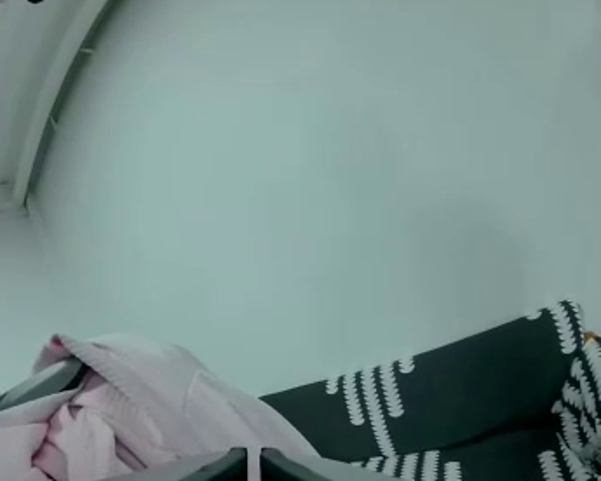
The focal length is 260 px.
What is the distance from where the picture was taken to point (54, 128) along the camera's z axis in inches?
56.05

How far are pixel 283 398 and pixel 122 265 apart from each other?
42.57 inches

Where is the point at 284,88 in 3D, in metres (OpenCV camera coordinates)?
(-0.038, -0.522, 0.895)

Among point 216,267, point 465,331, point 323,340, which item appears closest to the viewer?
point 465,331

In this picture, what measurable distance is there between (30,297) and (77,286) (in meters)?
0.417

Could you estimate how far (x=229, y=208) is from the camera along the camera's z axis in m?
0.981

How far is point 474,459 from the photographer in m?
0.528

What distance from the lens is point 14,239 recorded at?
137.7 cm

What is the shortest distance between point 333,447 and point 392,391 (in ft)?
1.046

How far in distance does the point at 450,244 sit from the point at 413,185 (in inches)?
7.61

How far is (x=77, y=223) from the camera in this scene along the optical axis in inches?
53.03

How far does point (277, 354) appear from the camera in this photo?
0.935 meters

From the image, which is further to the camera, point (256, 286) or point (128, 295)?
point (128, 295)

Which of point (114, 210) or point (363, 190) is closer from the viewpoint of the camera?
point (363, 190)

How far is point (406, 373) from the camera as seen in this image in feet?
2.400

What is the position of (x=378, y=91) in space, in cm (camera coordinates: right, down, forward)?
(24.0, -45.0, 79.3)

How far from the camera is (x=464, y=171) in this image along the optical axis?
0.720m

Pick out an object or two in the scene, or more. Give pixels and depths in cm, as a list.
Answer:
- sofa (472, 396): 62.9 cm
